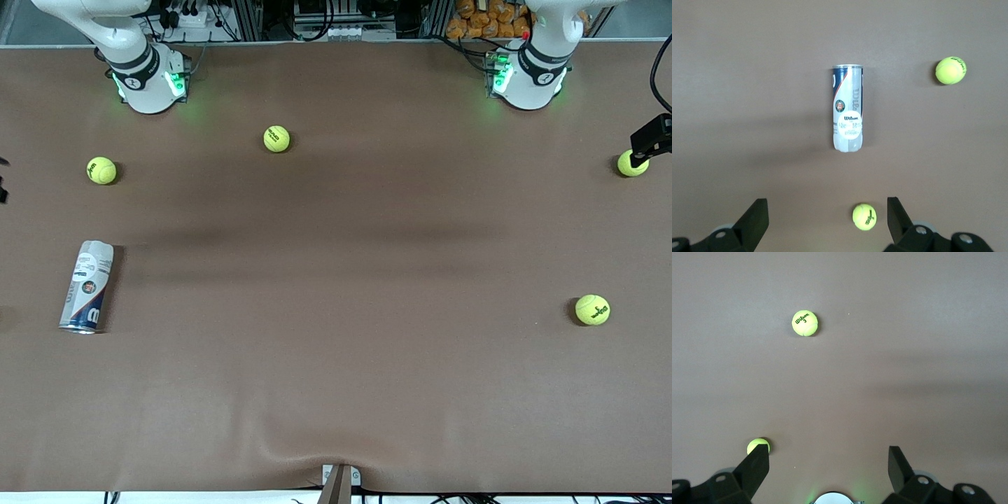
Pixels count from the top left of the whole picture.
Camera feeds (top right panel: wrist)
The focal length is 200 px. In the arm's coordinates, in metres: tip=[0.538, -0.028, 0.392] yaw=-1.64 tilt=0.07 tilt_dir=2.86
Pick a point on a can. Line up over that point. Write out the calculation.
Can: pixel (847, 108)
Where the gripper would land: (837, 126)
Error right in the image ≈ 0.024 m
Error up in the image ≈ 0.045 m
Image right, in the arm's axes = (cos(yaw), sin(yaw)) = (cos(-1.64), sin(-1.64)) = (-0.069, -0.998)
Image up, in the arm's axes = (-sin(yaw), cos(yaw)) = (0.998, -0.069)
Move = error right * image right + error up * image up = 0.024 * (-0.069, -0.998) + 0.045 * (0.998, -0.069) = (0.043, -0.027) m
Target = tip + move = (0.538, -0.028) + (0.043, -0.027) = (0.581, -0.055) m
Length of the move = sqrt(0.043^2 + (-0.027)^2) = 0.051 m
Lined up before moving (within 0.02 m)? 0.051 >= 0.02, so no
